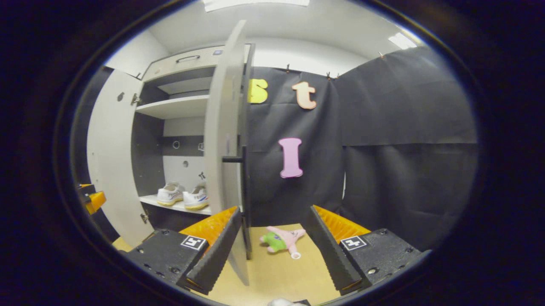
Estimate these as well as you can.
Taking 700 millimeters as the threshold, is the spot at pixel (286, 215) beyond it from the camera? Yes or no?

yes

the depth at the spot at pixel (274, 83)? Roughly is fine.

927 millimeters

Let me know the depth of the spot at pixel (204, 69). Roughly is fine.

382 millimeters

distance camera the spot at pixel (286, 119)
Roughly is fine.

943 millimeters

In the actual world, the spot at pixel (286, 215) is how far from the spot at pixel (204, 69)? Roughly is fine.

1139 millimeters

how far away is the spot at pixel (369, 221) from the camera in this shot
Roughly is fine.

693 millimeters

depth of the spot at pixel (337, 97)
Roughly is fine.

938 millimeters

